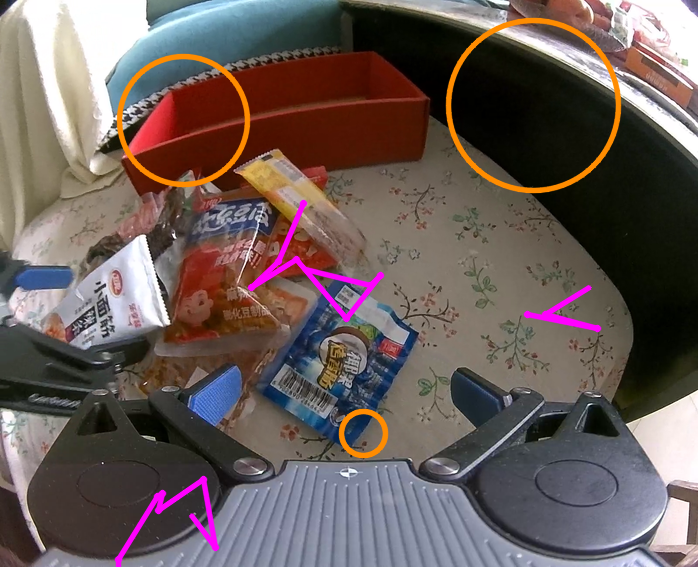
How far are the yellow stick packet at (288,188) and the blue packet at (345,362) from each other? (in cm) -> Approx. 12.6 centimetres.
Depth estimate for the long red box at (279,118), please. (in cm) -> Approx. 23.4 centimetres.
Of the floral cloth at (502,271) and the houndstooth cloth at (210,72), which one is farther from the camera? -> The houndstooth cloth.
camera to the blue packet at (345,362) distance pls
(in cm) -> Approx. 18.3 centimetres.
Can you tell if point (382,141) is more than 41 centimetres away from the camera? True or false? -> False.
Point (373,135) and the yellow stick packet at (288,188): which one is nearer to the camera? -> The yellow stick packet at (288,188).
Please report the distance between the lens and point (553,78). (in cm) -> Approx. 17.6 centimetres.
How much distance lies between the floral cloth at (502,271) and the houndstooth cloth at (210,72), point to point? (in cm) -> Approx. 41.8 centimetres.
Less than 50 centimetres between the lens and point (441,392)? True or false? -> True.
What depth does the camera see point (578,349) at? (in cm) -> Approx. 20.1 centimetres.
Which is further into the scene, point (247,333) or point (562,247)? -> Point (562,247).
